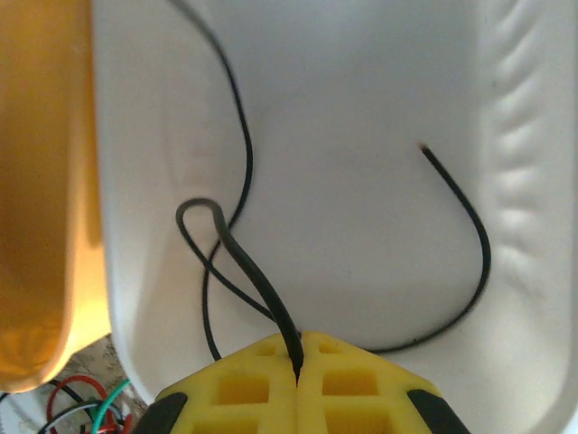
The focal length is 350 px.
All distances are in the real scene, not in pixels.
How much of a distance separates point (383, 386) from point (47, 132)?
261 millimetres

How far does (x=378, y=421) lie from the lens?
0.059 metres

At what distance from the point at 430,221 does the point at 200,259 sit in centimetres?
11.7

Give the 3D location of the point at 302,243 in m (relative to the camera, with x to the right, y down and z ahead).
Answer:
(0.006, 0.014, 0.179)

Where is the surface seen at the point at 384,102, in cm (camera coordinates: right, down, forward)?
(4.3, -5.3, 16.2)

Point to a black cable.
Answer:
(244, 262)

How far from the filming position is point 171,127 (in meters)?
0.158

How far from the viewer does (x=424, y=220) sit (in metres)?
0.159

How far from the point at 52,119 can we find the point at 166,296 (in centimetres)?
16.1

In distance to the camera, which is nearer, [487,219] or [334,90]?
[487,219]

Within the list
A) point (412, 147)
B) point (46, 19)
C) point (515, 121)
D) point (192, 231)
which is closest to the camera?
point (515, 121)

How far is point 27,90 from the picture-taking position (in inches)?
9.29

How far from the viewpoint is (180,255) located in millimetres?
167

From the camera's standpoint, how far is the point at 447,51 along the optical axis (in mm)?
152

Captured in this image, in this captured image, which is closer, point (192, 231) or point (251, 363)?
point (251, 363)

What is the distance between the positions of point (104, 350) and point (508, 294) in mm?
237

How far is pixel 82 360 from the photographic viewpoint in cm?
23.6

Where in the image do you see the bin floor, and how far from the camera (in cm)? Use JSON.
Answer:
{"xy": [361, 108], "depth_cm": 16.6}

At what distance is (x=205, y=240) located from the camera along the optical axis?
0.196 metres
